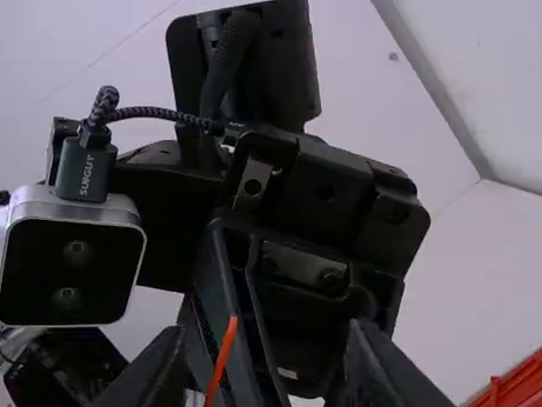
Q1. Which has the lower depth value, the spot at pixel (447, 314) or the spot at pixel (71, 264)?
A. the spot at pixel (447, 314) B. the spot at pixel (71, 264)
A1. B. the spot at pixel (71, 264)

Q2. Is it the spot at pixel (394, 95) or the spot at pixel (2, 301) that's closer to the camera?
A. the spot at pixel (2, 301) B. the spot at pixel (394, 95)
A2. A. the spot at pixel (2, 301)

Q3. Depth-wise, the spot at pixel (221, 194) or the spot at pixel (122, 20): which comes first?
A. the spot at pixel (122, 20) B. the spot at pixel (221, 194)
A3. B. the spot at pixel (221, 194)

